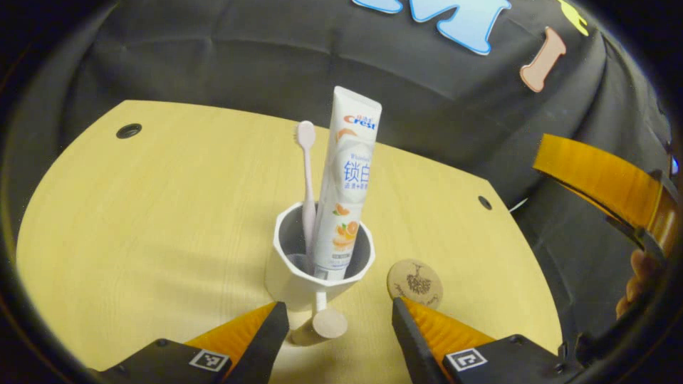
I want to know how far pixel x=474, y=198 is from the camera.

I'd say 57.3 cm.

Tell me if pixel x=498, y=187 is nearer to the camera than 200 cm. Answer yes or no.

Yes.

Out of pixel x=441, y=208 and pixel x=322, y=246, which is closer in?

It looks like pixel x=322, y=246 is nearer.

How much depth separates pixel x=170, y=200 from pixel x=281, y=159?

About 14.5 cm further away.

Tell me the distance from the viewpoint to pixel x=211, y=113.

Somewhere near 42.0 cm.

